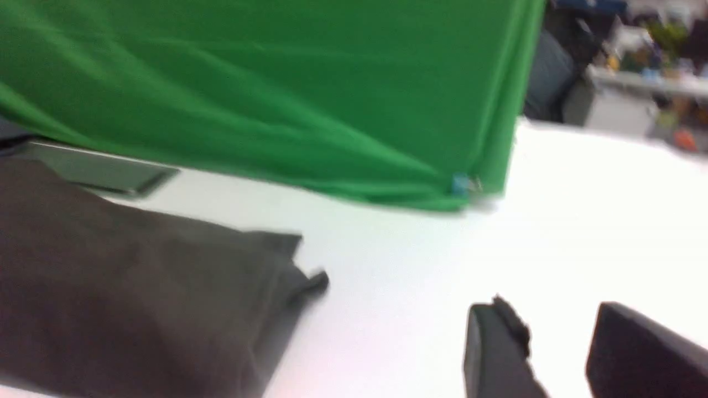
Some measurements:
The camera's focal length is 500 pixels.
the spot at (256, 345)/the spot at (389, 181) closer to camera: the spot at (256, 345)
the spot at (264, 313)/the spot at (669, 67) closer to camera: the spot at (264, 313)
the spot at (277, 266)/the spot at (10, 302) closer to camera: the spot at (10, 302)
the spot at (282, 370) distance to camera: 15.2 inches
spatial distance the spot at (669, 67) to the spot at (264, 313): 136.5 inches
